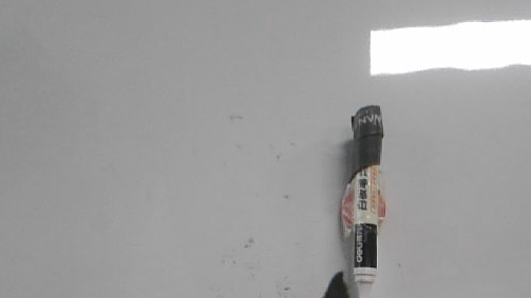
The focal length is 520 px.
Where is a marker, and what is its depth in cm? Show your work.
Location: (366, 123)
Endpoints: (353, 212), (383, 211)
Size in the image = sqrt((383 - 353)^2 + (212 - 211)^2) = 30 px
Physical size: about 2.0 cm
Distance from the camera = focal length * physical size / size in the image = 520 * 2.0 / 30 = 34.7 cm
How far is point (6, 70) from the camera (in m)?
0.380
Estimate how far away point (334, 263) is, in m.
0.345
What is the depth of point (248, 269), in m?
0.344
